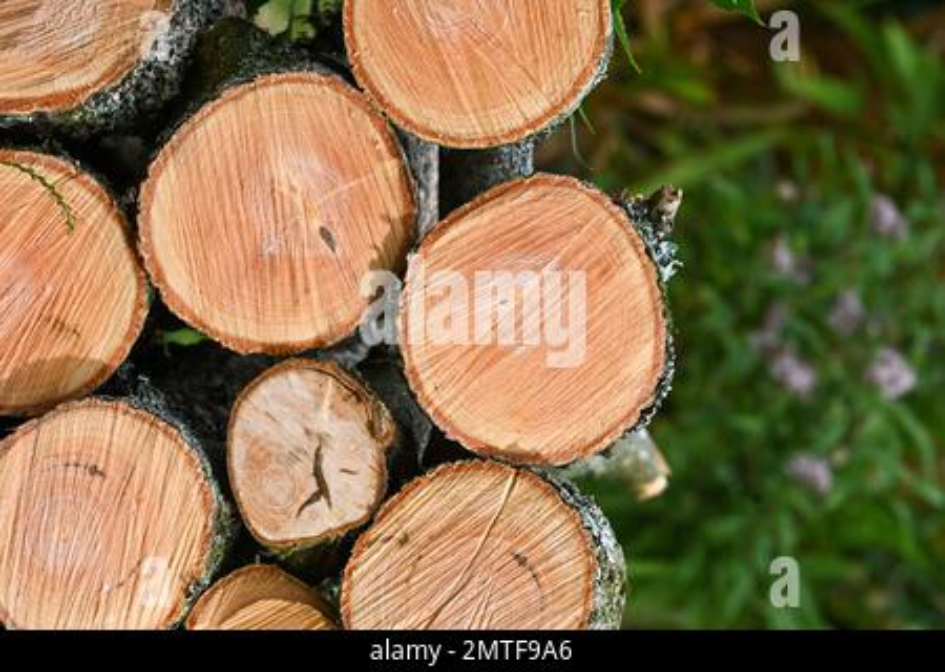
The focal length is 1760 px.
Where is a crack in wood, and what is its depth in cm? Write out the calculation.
Pixel: (318, 484)
Edges: (313, 505), (320, 437)
Apparent span = √((320 − 313)² + (505 − 437)²) = 68 px
True span ≈ 3.6 cm
Depth = focal length × true span ÷ apparent span = 1760 × 3.6 ÷ 68 = 93.2 cm
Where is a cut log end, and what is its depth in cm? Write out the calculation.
Pixel: (534, 322)
Edges: (530, 463), (540, 175)
Apparent span = √((540 − 530)² + (463 − 175)²) = 288 px
True span ≈ 15.0 cm
Depth = focal length × true span ÷ apparent span = 1760 × 15.0 ÷ 288 = 91.7 cm
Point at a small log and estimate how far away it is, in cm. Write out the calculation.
Pixel: (276, 213)
Edges: (200, 330), (355, 91)
Apparent span = √((355 − 200)² + (330 − 91)²) = 285 px
True span ≈ 15.0 cm
Depth = focal length × true span ÷ apparent span = 1760 × 15.0 ÷ 285 = 92.6 cm
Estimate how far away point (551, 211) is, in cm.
92.1
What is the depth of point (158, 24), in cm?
94.3
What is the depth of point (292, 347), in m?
0.937
